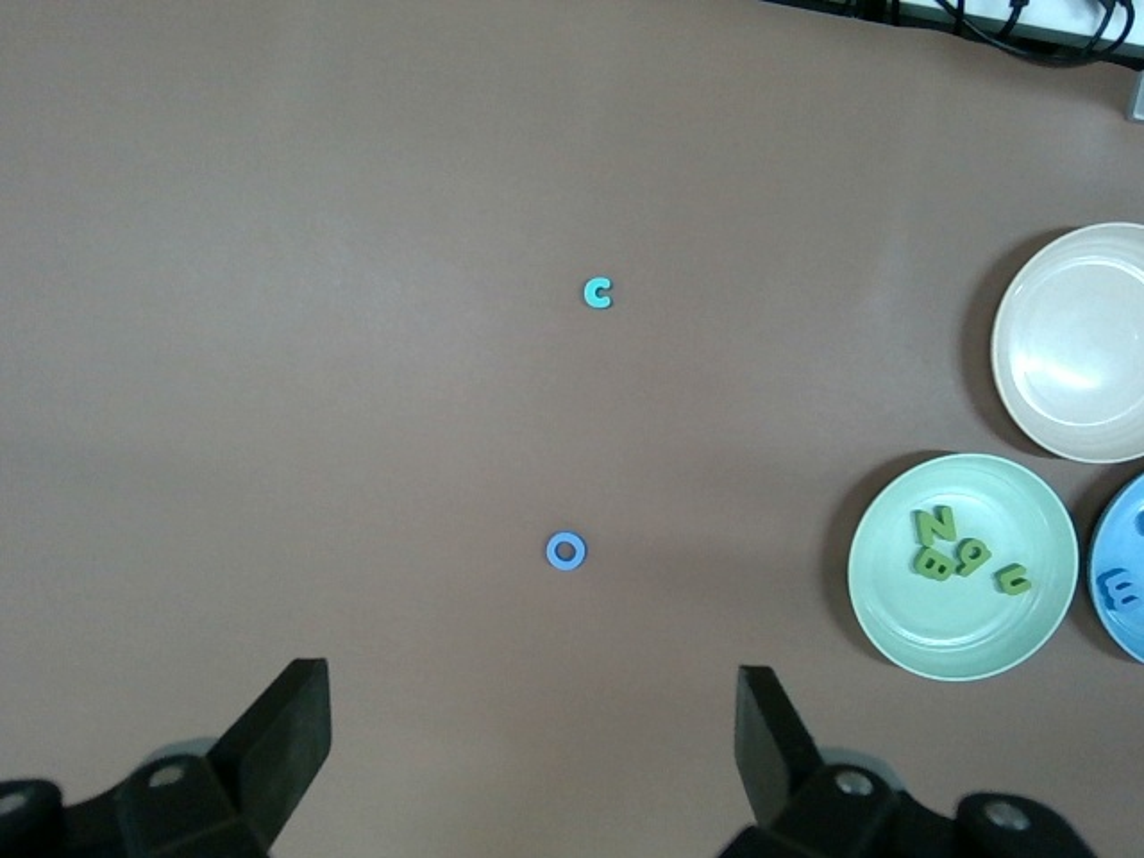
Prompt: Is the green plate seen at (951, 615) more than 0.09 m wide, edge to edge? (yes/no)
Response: Yes

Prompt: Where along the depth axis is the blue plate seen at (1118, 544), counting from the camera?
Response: Close to 0.60 m.

